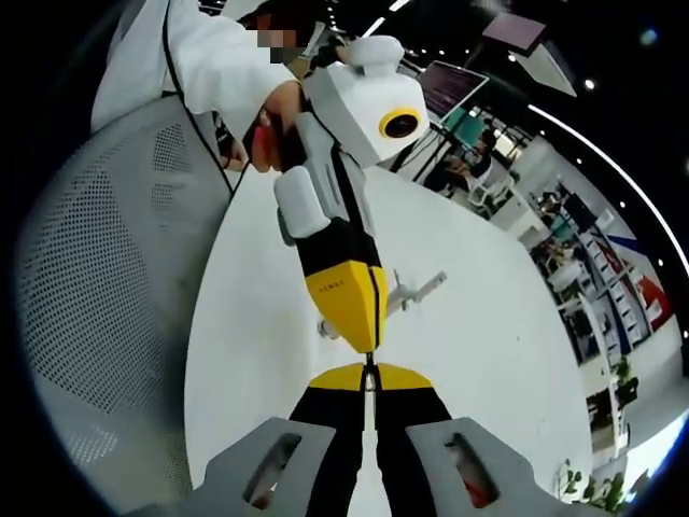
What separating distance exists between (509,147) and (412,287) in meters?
5.798

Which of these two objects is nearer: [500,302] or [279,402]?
[279,402]

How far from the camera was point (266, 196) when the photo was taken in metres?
0.320

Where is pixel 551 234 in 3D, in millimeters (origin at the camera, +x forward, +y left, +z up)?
(2806, -3216, 510)

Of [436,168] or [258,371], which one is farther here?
[436,168]

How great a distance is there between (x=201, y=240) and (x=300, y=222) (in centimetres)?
21.7

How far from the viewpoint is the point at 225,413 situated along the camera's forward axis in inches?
5.52

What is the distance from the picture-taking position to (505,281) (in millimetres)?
546

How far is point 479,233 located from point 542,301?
0.386 m

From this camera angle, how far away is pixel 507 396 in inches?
11.52

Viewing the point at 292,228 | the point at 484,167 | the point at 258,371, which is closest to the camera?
the point at 292,228

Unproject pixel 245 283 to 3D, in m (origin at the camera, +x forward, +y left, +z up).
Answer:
(0.225, 0.121, -0.020)

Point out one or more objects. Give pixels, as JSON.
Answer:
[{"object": "cotter pin", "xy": [368, 369]}]

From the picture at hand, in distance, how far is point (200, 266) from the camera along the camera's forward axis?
23.0cm

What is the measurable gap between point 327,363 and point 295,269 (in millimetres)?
116

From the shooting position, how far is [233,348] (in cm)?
18.0

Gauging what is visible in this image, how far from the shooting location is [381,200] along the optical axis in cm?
46.8

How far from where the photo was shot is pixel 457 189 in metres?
2.261
